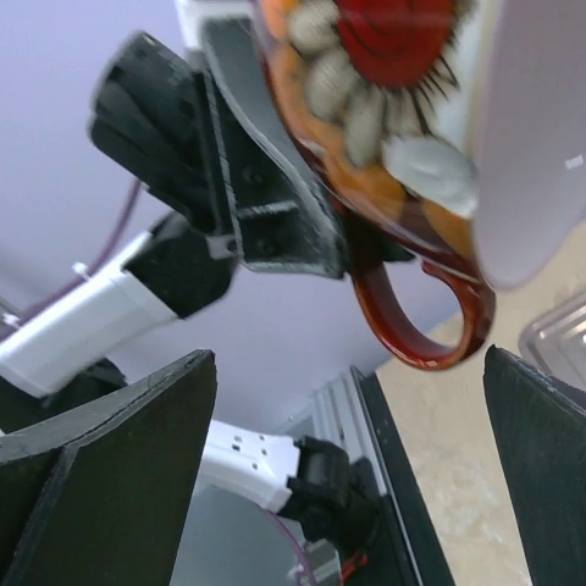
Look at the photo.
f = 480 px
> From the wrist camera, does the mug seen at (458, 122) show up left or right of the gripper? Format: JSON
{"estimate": "right"}
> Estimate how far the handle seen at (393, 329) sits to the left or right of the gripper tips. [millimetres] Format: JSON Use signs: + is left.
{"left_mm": -14}
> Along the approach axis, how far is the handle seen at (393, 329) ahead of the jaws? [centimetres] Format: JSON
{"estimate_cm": 0.6}
